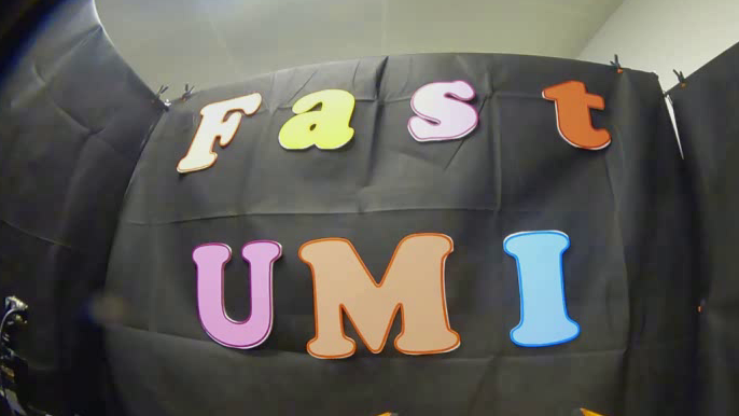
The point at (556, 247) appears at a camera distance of 0.748m.
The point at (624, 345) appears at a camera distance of 0.612m.
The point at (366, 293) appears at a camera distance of 0.782m.
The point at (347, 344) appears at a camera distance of 0.746m.
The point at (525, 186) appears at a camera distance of 0.826m.
